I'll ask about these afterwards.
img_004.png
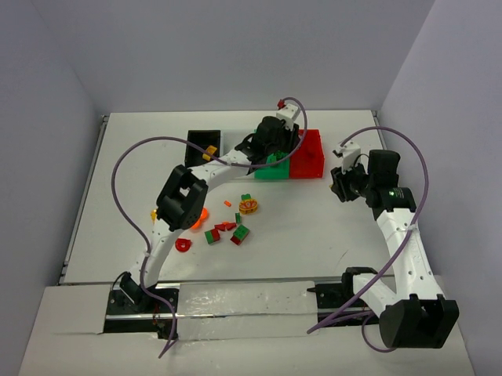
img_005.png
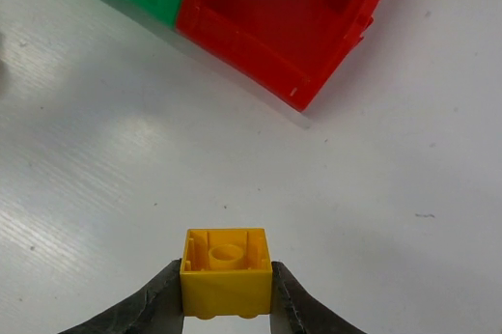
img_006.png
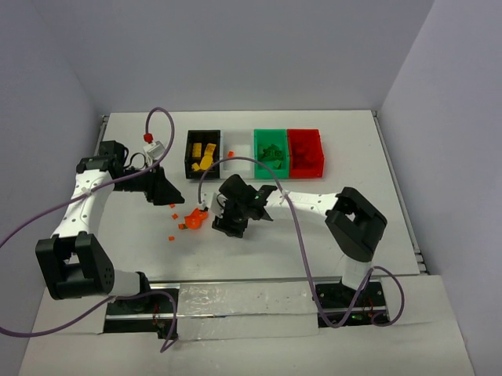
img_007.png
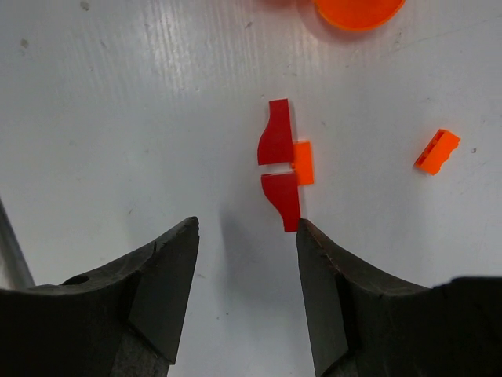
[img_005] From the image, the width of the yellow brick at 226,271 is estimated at 32 millimeters.
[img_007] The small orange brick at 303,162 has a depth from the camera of 169 millimeters.
